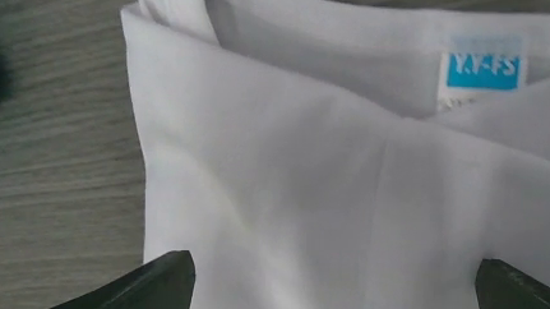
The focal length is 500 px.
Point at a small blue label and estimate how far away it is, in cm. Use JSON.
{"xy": [471, 69], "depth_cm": 14.7}
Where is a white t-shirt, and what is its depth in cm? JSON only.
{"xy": [337, 203], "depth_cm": 15.4}
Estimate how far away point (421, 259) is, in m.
0.148
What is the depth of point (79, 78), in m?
0.186
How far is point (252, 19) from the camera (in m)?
0.164
